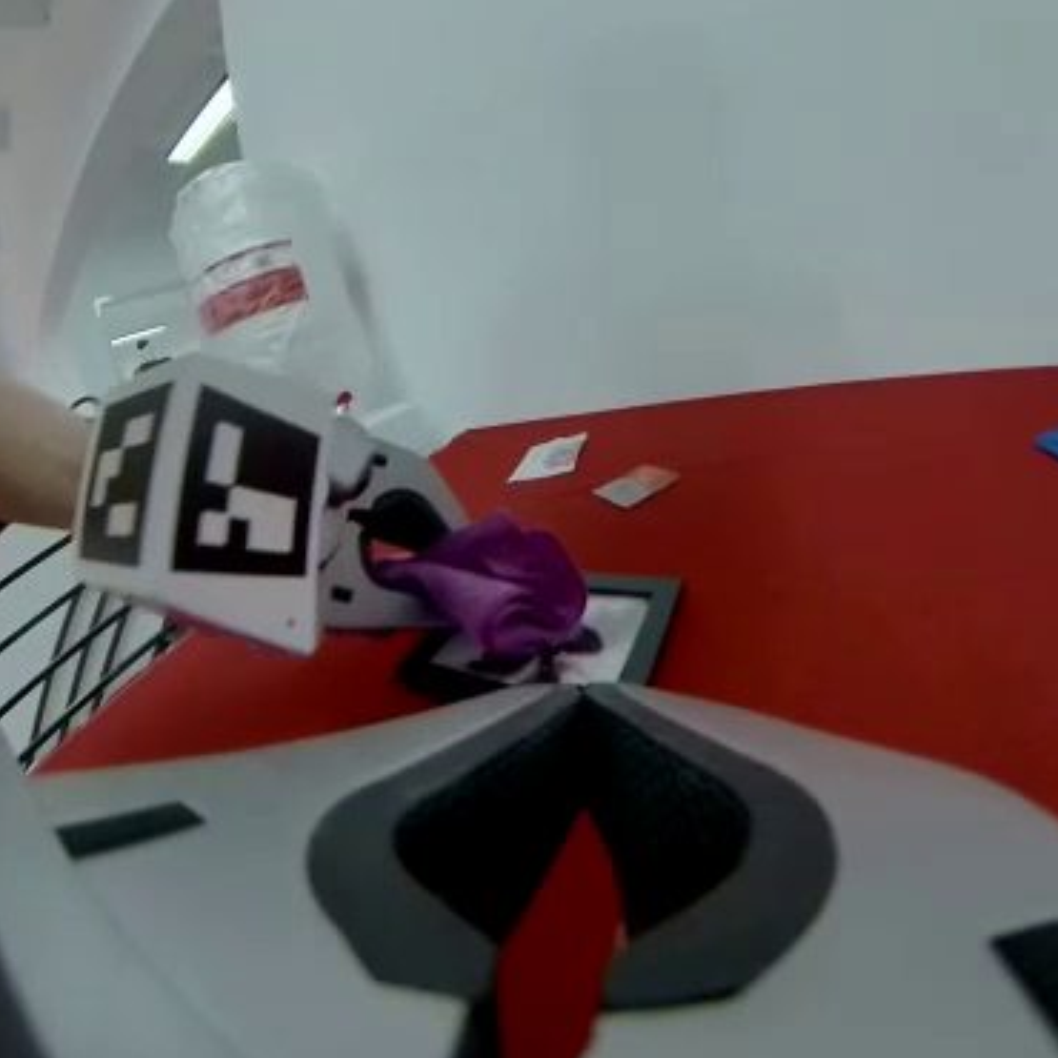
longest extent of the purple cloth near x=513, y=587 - 4 in.
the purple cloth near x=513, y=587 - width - 2 in.
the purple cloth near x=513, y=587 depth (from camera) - 8 in.
